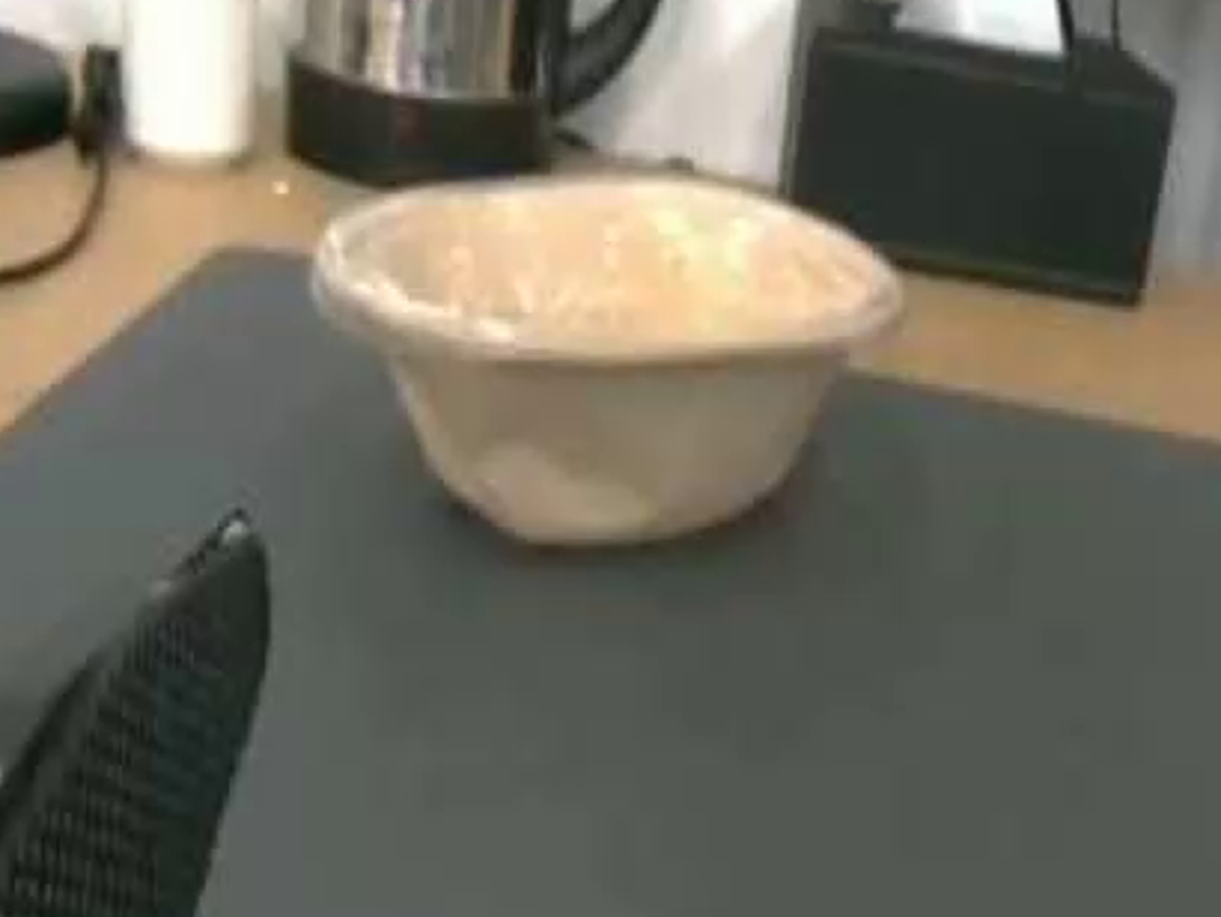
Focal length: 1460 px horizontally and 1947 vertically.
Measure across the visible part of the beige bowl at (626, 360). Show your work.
Physical size ≈ 14.8 cm
Edges: (379, 360), (853, 360)
Size in pixels = 853 − 379 = 474 px
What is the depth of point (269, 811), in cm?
33.2
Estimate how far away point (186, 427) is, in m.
0.489
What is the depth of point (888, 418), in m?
0.607
